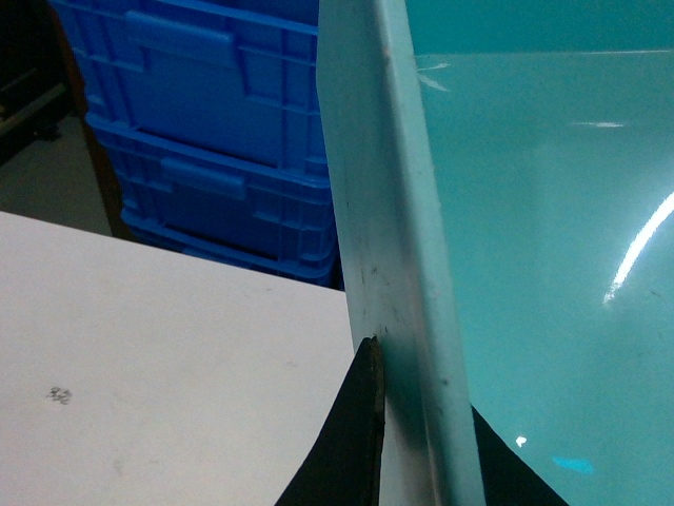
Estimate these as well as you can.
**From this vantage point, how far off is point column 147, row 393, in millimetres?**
373 millimetres

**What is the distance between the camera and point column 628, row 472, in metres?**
0.147 metres

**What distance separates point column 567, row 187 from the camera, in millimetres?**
162 millimetres

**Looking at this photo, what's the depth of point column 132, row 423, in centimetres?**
35.6 centimetres

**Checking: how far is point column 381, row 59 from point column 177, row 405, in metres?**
0.377 metres

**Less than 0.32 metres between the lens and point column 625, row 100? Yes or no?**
yes

